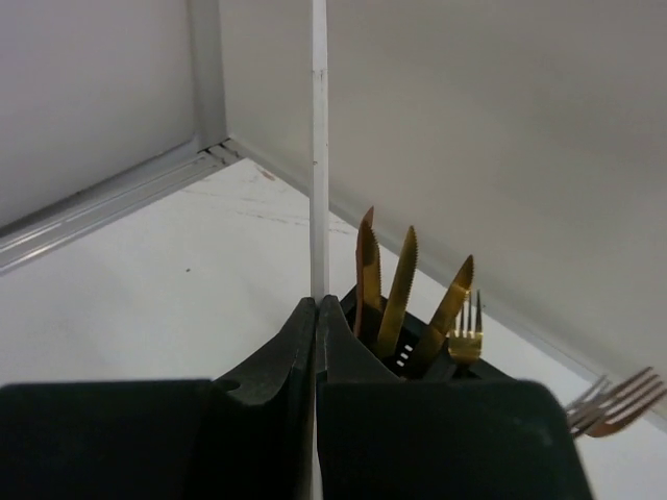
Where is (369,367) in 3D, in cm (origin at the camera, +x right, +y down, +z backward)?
(0.7, 2.3, -8.3)

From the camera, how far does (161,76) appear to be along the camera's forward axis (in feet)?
2.120

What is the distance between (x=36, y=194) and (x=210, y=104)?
305 millimetres

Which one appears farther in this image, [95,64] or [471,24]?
[95,64]

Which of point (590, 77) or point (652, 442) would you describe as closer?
point (590, 77)

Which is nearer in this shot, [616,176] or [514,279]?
[616,176]

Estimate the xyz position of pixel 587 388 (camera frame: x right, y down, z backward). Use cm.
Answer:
(28.5, 15.3, -46.1)

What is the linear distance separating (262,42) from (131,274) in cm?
35.8

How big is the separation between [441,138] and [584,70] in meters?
0.154

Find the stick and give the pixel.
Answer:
(319, 156)

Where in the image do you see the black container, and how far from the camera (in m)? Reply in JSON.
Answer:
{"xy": [417, 354], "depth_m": 0.316}

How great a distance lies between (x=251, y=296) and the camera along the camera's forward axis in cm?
48.0

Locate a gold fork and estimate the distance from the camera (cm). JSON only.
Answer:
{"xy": [466, 333], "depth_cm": 30.2}

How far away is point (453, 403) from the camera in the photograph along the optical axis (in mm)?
32

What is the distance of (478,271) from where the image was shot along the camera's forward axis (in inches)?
21.14

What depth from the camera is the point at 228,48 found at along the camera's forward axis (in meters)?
0.616

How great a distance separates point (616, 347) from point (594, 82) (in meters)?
0.297

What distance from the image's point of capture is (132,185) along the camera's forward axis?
0.600m

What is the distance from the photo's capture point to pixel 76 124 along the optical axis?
57.9 cm

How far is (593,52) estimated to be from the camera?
34.0 cm
